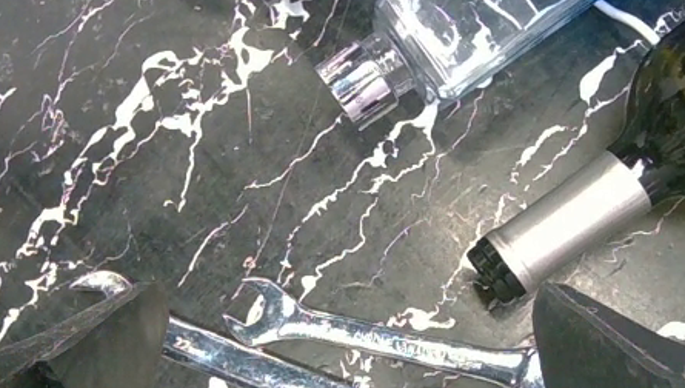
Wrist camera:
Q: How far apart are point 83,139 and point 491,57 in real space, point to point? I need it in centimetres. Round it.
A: Around 23 centimetres, point to point.
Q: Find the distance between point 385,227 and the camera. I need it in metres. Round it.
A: Approximately 0.32 metres.
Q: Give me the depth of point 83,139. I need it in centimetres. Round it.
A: Roughly 37 centimetres.
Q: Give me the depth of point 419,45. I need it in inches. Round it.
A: The camera is 10 inches from point 419,45.
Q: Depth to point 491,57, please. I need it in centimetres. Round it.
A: Depth: 26 centimetres.
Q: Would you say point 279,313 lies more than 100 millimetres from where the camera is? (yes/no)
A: Yes
